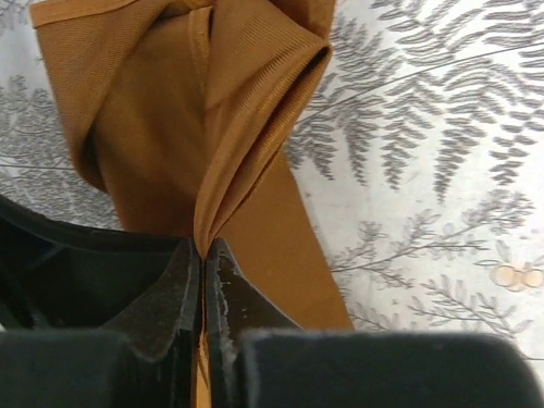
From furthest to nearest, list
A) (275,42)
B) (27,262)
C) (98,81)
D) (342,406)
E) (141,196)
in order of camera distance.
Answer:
(141,196), (98,81), (275,42), (27,262), (342,406)

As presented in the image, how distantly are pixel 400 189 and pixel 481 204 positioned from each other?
0.030 metres

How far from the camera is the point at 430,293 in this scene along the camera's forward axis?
209mm

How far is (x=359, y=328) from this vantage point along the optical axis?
0.218 meters

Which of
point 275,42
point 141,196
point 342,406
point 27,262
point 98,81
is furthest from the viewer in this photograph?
point 141,196

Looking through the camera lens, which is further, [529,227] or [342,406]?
[529,227]

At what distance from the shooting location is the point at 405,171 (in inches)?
7.60

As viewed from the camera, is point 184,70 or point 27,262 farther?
point 184,70

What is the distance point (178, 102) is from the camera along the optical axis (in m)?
0.180

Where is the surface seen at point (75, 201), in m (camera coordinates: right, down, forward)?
(-0.095, -0.001, 0.218)

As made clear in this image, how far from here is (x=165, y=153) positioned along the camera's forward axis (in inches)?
7.56

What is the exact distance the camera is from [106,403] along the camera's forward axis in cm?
3.1

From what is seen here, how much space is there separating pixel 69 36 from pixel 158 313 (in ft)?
0.447

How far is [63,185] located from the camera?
0.708 feet

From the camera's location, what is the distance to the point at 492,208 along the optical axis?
19.4 cm

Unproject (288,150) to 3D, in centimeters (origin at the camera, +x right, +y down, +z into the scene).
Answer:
(0.6, -2.2, 19.6)

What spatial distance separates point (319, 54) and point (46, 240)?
0.352 ft

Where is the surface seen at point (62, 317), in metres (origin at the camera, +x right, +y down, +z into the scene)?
(-0.069, 0.037, 0.148)

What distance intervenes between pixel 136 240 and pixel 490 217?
0.136 metres

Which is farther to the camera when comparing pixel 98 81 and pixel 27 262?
pixel 98 81

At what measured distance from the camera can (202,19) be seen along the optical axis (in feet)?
0.531

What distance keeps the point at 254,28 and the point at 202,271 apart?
0.285ft
